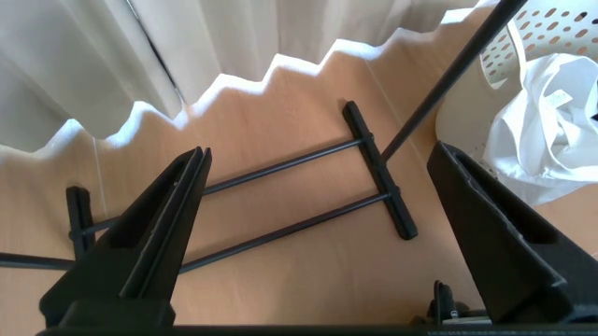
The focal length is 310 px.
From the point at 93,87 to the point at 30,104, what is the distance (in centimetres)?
14.9

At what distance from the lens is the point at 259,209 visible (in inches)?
31.11

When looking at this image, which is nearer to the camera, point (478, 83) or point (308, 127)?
point (478, 83)

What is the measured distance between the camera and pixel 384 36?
37.35 inches

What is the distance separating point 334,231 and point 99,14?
0.670m

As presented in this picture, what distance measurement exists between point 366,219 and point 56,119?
835 millimetres

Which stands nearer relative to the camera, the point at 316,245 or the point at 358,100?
the point at 316,245

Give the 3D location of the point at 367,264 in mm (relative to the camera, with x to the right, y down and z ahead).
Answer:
(176, 239, 749)

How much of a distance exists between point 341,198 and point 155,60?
0.550 meters

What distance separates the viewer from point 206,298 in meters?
0.706

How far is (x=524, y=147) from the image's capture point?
50.8 cm

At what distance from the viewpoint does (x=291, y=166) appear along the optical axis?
0.834m

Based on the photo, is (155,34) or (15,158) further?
(15,158)

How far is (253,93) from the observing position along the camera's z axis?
0.919m

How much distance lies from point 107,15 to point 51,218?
1.759 ft

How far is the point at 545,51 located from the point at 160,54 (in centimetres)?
95.2

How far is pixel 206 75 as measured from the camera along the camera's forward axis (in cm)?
83.1

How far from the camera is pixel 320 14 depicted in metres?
0.755

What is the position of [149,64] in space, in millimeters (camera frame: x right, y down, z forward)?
(-318, -223, 658)

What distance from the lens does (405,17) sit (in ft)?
3.108

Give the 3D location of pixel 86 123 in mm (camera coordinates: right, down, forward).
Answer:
(-513, -108, 743)
